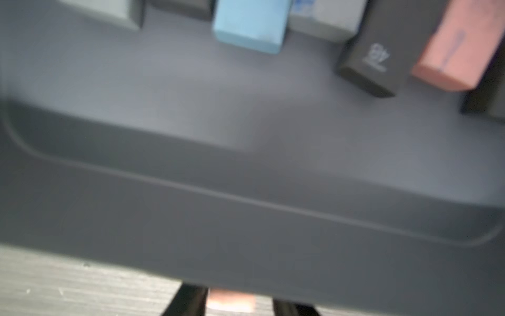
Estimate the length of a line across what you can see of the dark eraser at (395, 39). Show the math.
Actual size ≈ 2.5 cm
Opposite edges: (361, 22), (421, 53)
Size in pixels = √((421 − 361)² + (53 − 22)²) = 68 px
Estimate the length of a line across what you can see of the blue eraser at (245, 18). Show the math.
Actual size ≈ 2.6 cm
Opposite edges: (215, 12), (286, 28)
Size in pixels = √((286 − 215)² + (28 − 12)²) = 73 px
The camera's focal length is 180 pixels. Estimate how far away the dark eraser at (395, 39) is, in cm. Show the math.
Distance = focal length × actual size ÷ size in pixels = 180 × 2.5 ÷ 68 = 6.6 cm
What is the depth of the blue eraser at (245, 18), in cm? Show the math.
Distance = focal length × actual size ÷ size in pixels = 180 × 2.6 ÷ 73 = 6.4 cm
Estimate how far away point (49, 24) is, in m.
0.07
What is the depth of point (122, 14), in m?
0.06
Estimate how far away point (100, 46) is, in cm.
7.3
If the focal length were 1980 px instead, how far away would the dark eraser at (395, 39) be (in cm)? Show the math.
Distance = focal length × actual size ÷ size in pixels = 1980 × 2.5 ÷ 68 = 72.8 cm
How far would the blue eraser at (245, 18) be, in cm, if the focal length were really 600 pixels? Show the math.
Distance = focal length × actual size ÷ size in pixels = 600 × 2.6 ÷ 73 = 21.4 cm
